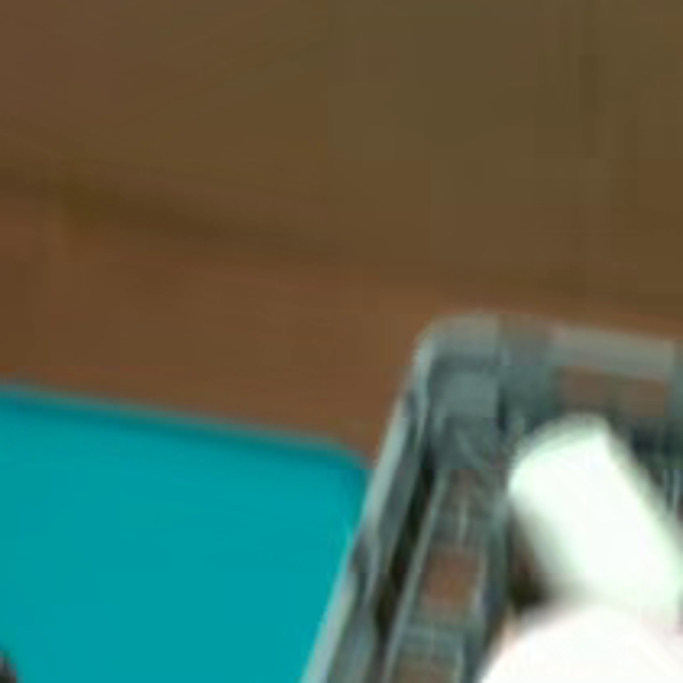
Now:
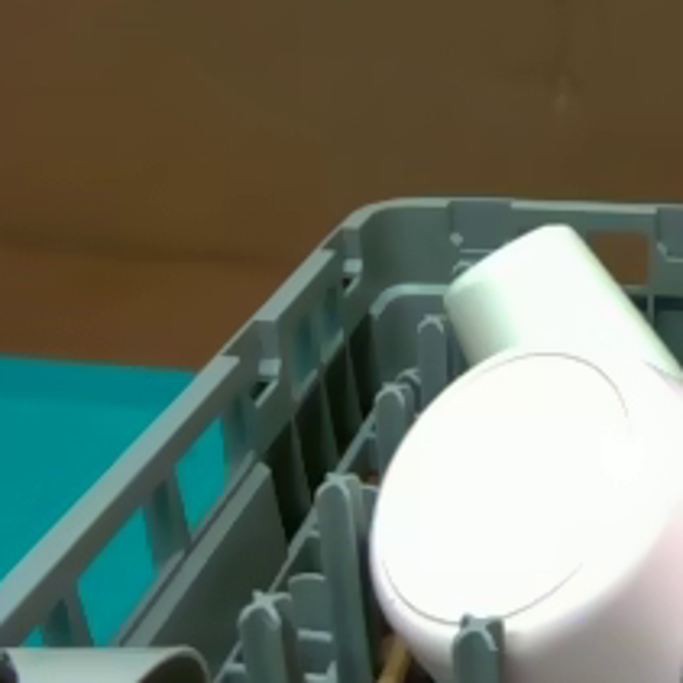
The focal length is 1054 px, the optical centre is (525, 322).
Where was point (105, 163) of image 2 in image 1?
[164, 163]
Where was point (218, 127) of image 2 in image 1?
[273, 151]
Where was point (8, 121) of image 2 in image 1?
[67, 117]
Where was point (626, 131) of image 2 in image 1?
[650, 203]
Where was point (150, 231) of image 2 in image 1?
[209, 219]
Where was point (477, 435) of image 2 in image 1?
out of view
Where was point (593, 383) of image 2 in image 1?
[631, 682]
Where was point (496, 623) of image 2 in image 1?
out of view
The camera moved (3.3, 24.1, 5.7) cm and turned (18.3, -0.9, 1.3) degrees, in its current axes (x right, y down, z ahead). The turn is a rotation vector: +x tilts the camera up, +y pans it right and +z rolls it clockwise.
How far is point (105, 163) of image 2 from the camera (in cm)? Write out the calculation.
Same point in image 1: (164, 163)
Lens distortion: small
Without the rotation = (164, 163) rotated by (-18.3, 0.9, -1.3) degrees = (181, 511)
Parallax in y = 511 - 163 = 348 px
Pixels from centre = 511 - 322 = 189 px
Depth = (focal length × move down - pixels from centre × move ahead) / parallax = (1054 × 24.1 - 189 × 5.7) / 348 = (25401.4 - 1077.3) / 348 = 24324.1 / 348 = 69.9 cm
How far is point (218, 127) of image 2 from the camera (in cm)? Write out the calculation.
Same point in image 1: (273, 151)
Lens distortion: small
Without the rotation = (273, 151) rotated by (-18.3, 0.9, -1.3) degrees = (290, 496)
Parallax in y = 496 - 127 = 369 px
Pixels from centre = 496 - 322 = 174 px
Depth = (focal length × move down - pixels from centre × move ahead) / parallax = (1054 × 24.1 - 174 × 5.7) / 369 = (25401.4 - 991.8) / 369 = 24409.6 / 369 = 66.2 cm
